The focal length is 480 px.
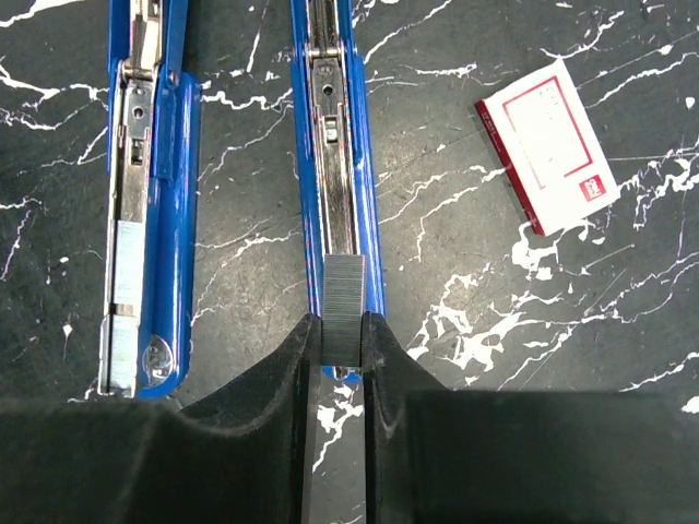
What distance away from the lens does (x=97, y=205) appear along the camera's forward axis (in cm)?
22.5

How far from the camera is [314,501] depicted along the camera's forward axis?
9.71 inches

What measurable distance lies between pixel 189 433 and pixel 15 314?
0.24m

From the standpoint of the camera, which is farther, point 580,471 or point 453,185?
point 453,185

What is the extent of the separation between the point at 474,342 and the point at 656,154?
12.4 cm

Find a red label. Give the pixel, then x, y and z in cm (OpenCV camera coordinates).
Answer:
(592,188), at (11.0, -3.3, 20.9)

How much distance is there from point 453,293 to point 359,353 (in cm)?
9.8

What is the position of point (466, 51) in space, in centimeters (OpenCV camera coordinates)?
(5.3, -9.5, 21.2)

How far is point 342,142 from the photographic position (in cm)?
19.2

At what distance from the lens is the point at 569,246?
225 mm

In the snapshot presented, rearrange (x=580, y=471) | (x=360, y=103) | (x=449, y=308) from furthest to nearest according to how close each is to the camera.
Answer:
(x=449, y=308) → (x=360, y=103) → (x=580, y=471)

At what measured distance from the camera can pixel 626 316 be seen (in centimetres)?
22.9

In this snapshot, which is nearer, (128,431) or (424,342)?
(128,431)

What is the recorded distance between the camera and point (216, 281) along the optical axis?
230 millimetres

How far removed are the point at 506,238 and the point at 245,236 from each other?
0.12 m

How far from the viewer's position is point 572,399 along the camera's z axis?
33 millimetres

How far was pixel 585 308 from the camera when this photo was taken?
0.752 feet

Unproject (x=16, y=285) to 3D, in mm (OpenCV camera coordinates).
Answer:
(-160, 11, 231)
